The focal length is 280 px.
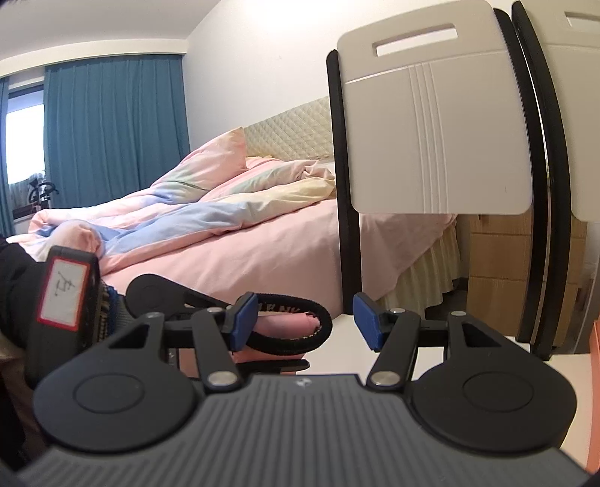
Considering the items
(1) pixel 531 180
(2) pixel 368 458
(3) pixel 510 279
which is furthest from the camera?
(3) pixel 510 279

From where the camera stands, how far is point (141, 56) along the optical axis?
228.1 cm

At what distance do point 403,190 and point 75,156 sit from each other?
115.48 inches

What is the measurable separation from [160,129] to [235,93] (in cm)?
109.2

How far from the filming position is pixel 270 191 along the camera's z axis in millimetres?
615

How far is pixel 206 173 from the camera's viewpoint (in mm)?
952

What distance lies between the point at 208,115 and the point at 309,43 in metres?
1.34

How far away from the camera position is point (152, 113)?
8.086 feet

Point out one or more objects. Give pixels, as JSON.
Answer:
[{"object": "band", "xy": [325, 326]}]

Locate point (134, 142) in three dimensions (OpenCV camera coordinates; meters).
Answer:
(-1.754, -0.922, 2.375)

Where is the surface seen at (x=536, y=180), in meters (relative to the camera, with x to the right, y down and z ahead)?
(0.290, -0.064, 0.256)

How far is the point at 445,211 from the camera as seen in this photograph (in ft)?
1.18

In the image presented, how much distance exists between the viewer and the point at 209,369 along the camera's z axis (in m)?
0.06

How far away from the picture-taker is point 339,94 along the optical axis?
0.44 meters

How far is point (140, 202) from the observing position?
86.6cm

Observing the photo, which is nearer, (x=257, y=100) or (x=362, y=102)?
(x=362, y=102)

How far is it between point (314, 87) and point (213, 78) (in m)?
1.28

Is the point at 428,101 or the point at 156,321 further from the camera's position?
the point at 428,101
